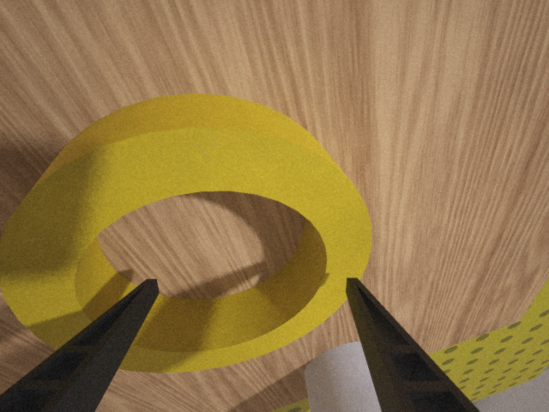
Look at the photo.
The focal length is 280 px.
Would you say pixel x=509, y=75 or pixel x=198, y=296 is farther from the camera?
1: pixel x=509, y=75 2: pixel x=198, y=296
2
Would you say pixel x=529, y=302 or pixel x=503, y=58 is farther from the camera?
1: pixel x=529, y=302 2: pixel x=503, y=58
1
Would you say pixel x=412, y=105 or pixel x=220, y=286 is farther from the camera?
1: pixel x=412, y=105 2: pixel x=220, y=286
2
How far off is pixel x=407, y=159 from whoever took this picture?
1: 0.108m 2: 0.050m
1
